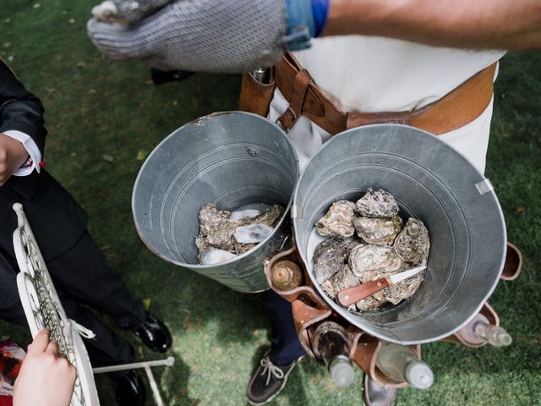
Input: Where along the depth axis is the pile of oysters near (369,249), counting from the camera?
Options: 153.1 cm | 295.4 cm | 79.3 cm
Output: 79.3 cm
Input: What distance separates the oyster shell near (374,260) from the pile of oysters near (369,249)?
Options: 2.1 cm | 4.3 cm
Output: 2.1 cm
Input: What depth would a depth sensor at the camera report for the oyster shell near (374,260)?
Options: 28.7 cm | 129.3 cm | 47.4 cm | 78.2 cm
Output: 78.2 cm
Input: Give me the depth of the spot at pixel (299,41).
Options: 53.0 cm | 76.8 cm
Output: 53.0 cm
